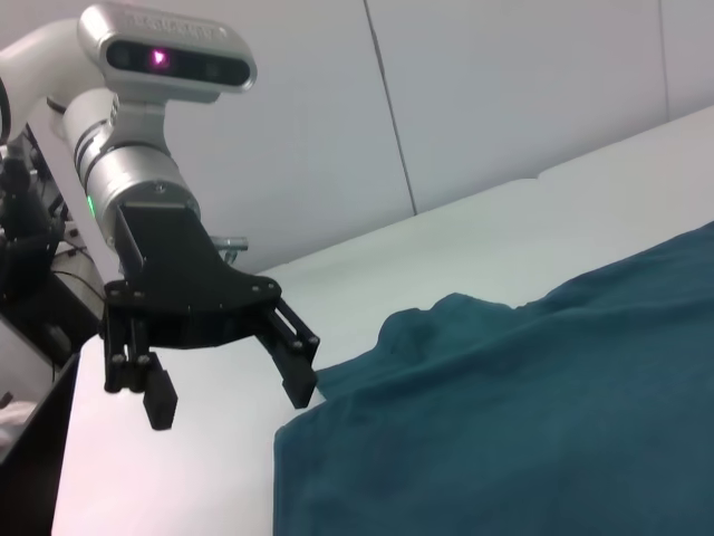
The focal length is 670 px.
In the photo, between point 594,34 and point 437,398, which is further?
point 594,34

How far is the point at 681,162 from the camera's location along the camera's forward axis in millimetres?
784

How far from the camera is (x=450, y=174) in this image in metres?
0.886

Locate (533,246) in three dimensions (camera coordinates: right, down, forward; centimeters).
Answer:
(17.6, -2.6, 69.9)

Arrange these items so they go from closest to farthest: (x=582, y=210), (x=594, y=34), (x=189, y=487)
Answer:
(x=189, y=487)
(x=582, y=210)
(x=594, y=34)

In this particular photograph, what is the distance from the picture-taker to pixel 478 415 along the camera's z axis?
47.2 centimetres

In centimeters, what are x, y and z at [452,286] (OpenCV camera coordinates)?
(8.8, 1.5, 67.1)

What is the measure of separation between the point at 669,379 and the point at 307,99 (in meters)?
0.518

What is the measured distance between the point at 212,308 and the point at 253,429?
218 mm

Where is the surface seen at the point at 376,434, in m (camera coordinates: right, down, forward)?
(0.009, 0.116, 0.480)

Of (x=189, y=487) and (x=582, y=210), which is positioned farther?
(x=582, y=210)

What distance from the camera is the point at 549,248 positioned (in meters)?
0.684

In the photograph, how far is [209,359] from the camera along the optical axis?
2.194 feet

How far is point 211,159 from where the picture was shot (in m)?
0.803

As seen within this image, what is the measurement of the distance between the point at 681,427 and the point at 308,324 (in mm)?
368

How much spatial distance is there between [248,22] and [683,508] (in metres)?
0.633

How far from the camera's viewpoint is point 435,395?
503 millimetres

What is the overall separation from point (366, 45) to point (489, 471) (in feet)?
1.785

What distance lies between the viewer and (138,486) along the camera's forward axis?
515 mm

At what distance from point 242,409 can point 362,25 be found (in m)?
0.465

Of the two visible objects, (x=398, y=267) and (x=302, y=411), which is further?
(x=398, y=267)

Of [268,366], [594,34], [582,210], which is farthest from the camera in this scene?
[594,34]

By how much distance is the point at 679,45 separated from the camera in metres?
0.902
